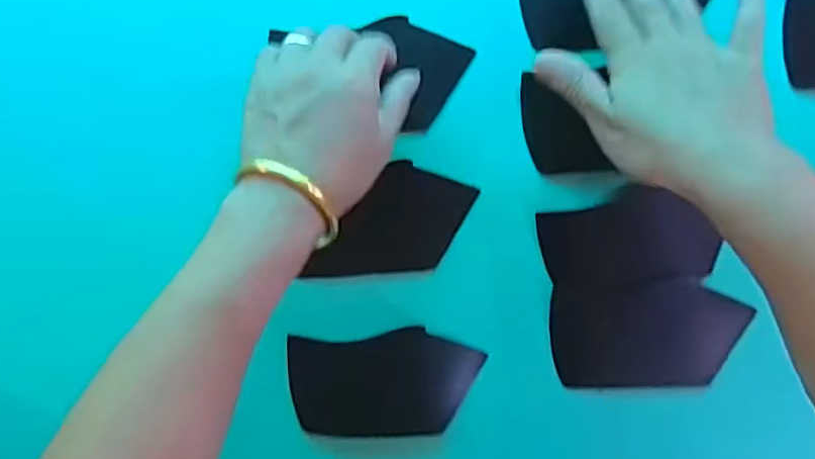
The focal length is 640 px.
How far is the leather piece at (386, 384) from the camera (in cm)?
44.5
